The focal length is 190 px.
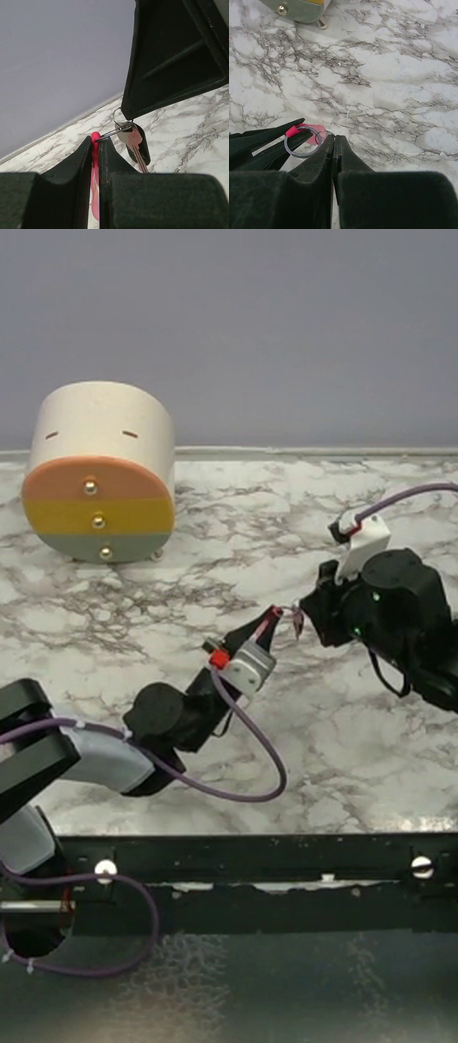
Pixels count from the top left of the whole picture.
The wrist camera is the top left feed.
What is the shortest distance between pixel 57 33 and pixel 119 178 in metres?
0.642

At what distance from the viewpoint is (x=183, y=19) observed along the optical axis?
0.328 feet

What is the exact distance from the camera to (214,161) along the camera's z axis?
371 millimetres

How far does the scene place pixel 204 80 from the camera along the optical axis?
0.106m

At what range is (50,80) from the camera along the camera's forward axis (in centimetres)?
61.3

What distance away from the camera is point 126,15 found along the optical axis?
0.713 m

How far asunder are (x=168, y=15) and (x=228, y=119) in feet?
1.461

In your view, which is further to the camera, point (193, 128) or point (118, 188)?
point (193, 128)

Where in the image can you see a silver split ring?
(113,116)

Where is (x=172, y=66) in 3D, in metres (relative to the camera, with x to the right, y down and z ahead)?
(0.034, -0.028, 0.114)

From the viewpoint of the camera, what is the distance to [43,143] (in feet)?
1.936

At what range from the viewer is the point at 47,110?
2.083 feet

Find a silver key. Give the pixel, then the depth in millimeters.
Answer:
(135, 143), 162 millimeters

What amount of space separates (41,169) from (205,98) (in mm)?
517

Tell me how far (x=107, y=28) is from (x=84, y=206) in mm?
707

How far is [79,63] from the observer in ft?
2.155

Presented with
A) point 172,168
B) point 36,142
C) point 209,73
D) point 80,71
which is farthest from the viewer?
point 80,71

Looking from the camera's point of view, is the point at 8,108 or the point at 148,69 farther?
the point at 8,108

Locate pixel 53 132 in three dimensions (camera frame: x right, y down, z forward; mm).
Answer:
(-212, 61, 641)
